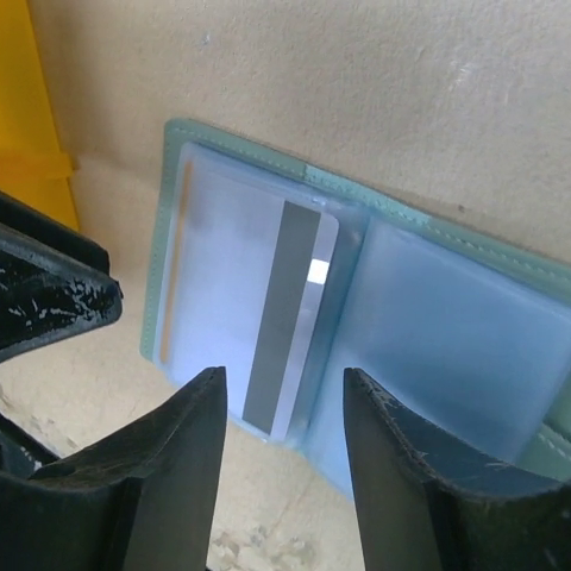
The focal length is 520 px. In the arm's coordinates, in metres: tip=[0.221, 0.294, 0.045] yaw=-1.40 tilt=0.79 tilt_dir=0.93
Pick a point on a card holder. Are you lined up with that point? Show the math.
Card holder: pixel (312, 282)
Where the gripper would land if lowered straight down: (328, 355)
Gap right in the image: about -0.004 m
Gap up in the image: about 0.025 m
Image right, in the arm's axes = (cos(yaw), sin(yaw)) = (cos(-1.40), sin(-1.40)) = (0.170, -0.985)
Image up, in the arm's axes = (-sin(yaw), cos(yaw)) = (0.985, 0.170)
Move = gap right * image right + gap up * image up = -0.004 * (0.170, -0.985) + 0.025 * (0.985, 0.170) = (0.024, 0.008) m
Target = tip + move = (0.221, 0.294) + (0.024, 0.008) = (0.245, 0.302) m
Distance to move = sqrt(0.024^2 + 0.008^2) = 0.025 m
Lined up (within 0.02 m)? 0.025 >= 0.02, so no
